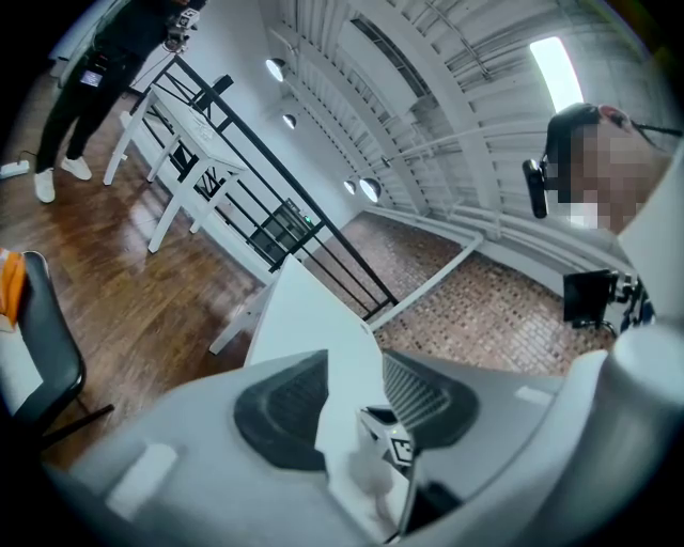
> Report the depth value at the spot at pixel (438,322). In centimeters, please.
155.6 centimeters.
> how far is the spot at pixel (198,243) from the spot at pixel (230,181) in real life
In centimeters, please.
56.3 centimeters.
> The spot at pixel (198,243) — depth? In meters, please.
1.033 meters.
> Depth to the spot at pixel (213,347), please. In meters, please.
0.633 meters.
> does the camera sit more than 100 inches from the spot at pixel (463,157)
Nope.
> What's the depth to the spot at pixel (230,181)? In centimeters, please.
95.6 centimeters.
